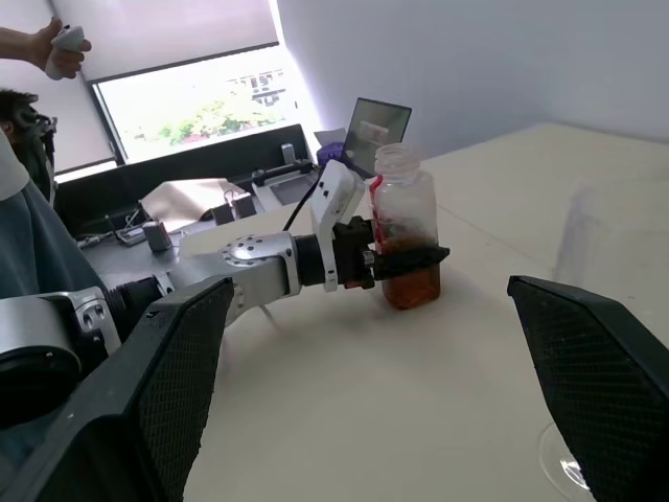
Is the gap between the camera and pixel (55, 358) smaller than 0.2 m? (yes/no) No.
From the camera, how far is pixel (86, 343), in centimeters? Approx. 29 cm.
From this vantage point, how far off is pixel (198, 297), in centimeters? Approx. 8 cm.
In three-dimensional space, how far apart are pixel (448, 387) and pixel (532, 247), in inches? Approx. 9 in.
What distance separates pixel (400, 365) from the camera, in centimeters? Approx. 35 cm.
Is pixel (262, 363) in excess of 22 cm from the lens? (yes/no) Yes.
